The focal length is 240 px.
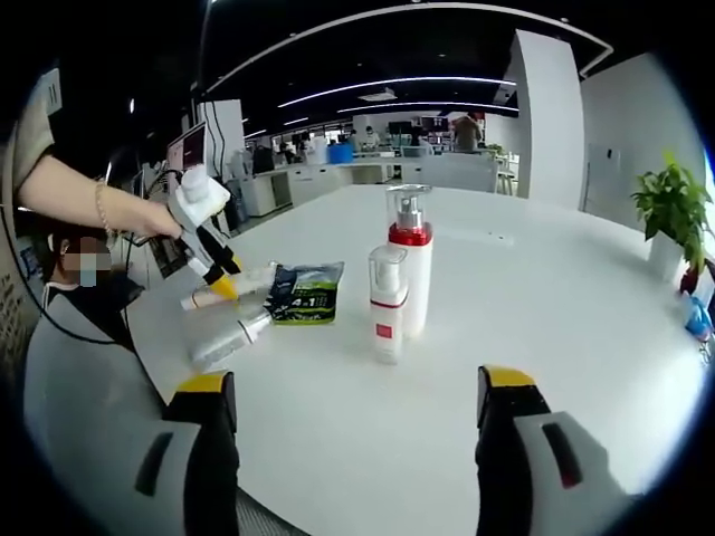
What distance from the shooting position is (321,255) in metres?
0.472

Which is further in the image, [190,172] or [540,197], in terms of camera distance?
[540,197]

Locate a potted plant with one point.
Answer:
(675,212)

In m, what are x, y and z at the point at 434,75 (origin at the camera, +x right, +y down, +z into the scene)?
(1.508, -3.693, 3.214)

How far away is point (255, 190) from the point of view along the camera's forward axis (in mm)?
3308

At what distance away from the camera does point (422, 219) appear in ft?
0.649

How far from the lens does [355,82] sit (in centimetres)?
375.9

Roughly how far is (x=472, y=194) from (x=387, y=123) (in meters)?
4.913

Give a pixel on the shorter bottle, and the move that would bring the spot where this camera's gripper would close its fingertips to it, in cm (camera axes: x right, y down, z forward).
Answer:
(388, 305), offset (1.5, -2.4, 6.1)

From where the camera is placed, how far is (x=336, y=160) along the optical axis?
2.763 metres

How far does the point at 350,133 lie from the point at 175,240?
5583mm

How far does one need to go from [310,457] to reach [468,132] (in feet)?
13.807

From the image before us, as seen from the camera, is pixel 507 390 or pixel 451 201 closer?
pixel 507 390

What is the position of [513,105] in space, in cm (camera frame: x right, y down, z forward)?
(358.0, -367.2, 346.6)

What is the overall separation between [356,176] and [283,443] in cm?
318.7

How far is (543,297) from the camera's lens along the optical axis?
278 millimetres

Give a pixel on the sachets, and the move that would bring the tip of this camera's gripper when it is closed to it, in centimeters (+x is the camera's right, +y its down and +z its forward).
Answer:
(304, 293), offset (-9.0, -1.5, 22.6)

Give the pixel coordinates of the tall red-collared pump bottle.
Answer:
[408,262]

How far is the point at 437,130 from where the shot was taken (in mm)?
4113

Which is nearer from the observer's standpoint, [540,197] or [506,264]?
[506,264]

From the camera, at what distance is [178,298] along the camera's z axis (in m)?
0.368
